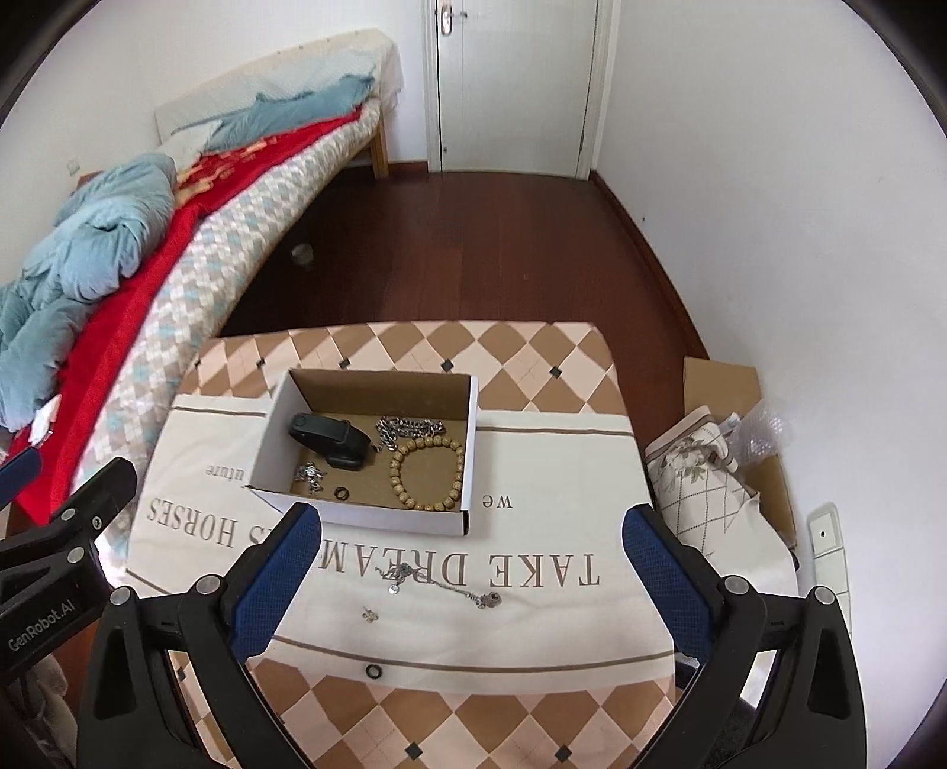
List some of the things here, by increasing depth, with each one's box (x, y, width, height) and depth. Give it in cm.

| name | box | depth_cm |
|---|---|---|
| silver chain necklace | [376, 562, 126, 47] | 28.1 |
| black plastic device | [289, 413, 82, 57] | 30.6 |
| wooden bead bracelet | [390, 435, 75, 77] | 31.1 |
| silver chain bracelet | [295, 461, 31, 35] | 32.7 |
| white cardboard box | [247, 369, 232, 167] | 33.6 |
| silver chain necklace | [376, 416, 70, 36] | 35.6 |
| clear plastic bag | [726, 400, 65, 68] | 59.9 |
| brown cardboard box | [684, 357, 113, 190] | 65.7 |

